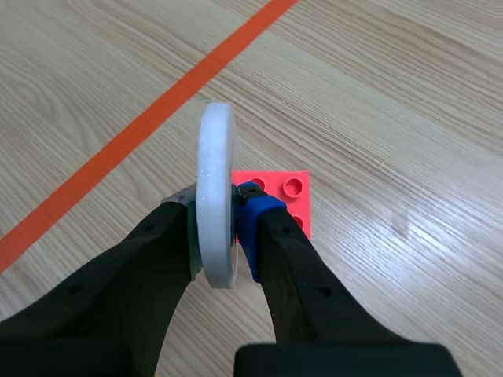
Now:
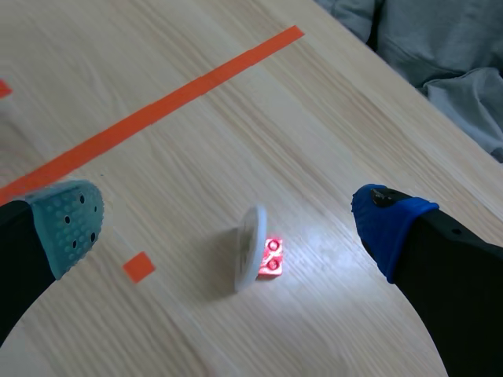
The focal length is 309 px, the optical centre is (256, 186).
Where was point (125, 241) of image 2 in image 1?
hidden
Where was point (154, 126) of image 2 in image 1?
[135, 154]
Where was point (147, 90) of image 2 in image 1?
[122, 108]
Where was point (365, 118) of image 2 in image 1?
[443, 64]
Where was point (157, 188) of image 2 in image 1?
hidden
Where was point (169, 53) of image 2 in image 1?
[146, 52]
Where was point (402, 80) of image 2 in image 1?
out of view
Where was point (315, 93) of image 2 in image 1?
[356, 49]
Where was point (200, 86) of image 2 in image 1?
[191, 84]
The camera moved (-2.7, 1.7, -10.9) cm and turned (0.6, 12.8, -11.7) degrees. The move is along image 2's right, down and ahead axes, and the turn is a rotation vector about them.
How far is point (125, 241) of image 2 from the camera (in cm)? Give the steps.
Same point in image 1: hidden, so can't triangulate
Depth by eye ~ 26.1 cm
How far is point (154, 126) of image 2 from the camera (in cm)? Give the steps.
Same point in image 1: (135, 154)
Lens distortion: small
Corrected for the turn = (135, 154) rotated by (-0.6, -12.8, 11.7) degrees = (57, 119)
Parallax in x = 57 - 154 = -97 px
Pixels from centre = 57 - 256 = -199 px
Depth = (focal length * move right - pixels from centre * move ahead) / parallax = (309 * (-2.7) - (-199) * (-10.9)) / (-97) = (-834.3 - 2169.1) / (-97) = -3003.4 / (-97) = 31.0 cm
